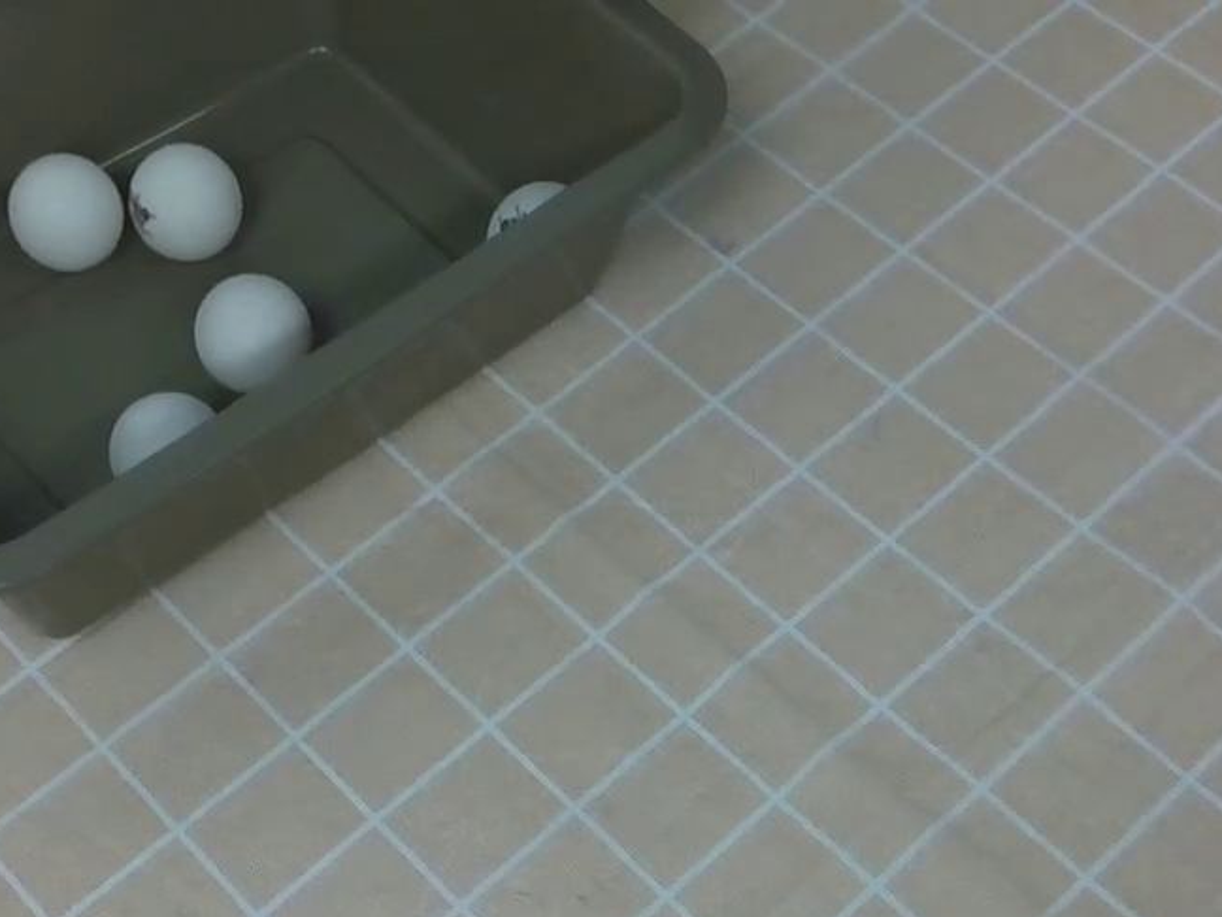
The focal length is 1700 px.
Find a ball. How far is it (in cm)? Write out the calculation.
Pixel: (65, 195)
Endpoints: (66, 153), (66, 270)
Size in pixels = 270 - 153 = 117 px
Real size ~ 4.0 cm
Distance = focal length * real size / size in pixels = 1700 * 4.0 / 117 = 58.1 cm
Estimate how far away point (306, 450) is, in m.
0.542
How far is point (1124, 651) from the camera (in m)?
0.539
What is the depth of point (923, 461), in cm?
57.6
